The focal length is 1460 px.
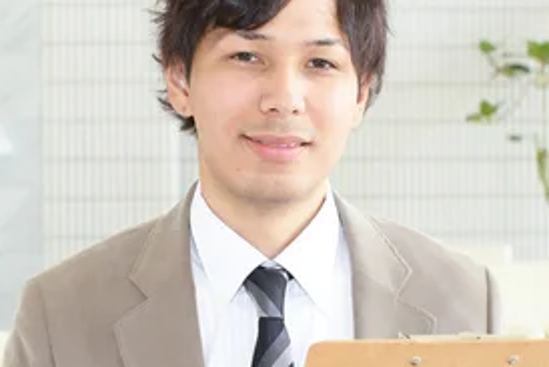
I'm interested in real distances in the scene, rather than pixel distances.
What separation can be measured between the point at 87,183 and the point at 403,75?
237 cm

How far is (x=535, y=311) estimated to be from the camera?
6307mm

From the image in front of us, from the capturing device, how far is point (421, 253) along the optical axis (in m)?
1.95

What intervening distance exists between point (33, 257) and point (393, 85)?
2.82 meters

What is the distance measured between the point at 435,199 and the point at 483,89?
853 millimetres

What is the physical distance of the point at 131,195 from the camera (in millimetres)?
10298

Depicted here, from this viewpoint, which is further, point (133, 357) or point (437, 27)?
point (437, 27)

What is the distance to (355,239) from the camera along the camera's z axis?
194 cm

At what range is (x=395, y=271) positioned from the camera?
1.91 metres

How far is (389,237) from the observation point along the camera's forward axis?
1.98 m

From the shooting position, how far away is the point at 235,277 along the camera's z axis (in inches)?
74.7

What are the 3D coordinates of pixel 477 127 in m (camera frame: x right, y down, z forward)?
(1.44, -0.40, 10.38)

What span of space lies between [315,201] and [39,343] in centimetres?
40

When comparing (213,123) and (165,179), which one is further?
(165,179)

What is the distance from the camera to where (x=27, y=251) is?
10.2 meters

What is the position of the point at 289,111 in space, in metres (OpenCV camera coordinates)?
(0.02, -0.09, 1.77)

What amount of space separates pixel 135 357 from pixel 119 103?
8612mm

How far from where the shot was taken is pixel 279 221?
6.19 feet

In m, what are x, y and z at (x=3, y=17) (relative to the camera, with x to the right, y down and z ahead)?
(-1.90, -1.16, 10.28)

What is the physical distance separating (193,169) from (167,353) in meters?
8.62
